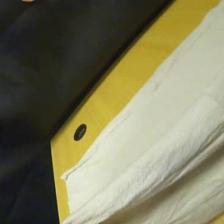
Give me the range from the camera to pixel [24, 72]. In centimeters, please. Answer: 46.5 cm
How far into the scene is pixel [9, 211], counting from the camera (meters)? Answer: 0.549 m
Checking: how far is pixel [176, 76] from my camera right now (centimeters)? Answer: 35.6 cm
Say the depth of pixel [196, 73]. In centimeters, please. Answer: 31.9 cm
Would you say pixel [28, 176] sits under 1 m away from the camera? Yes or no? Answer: yes
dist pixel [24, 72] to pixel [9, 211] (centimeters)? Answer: 57.4 cm
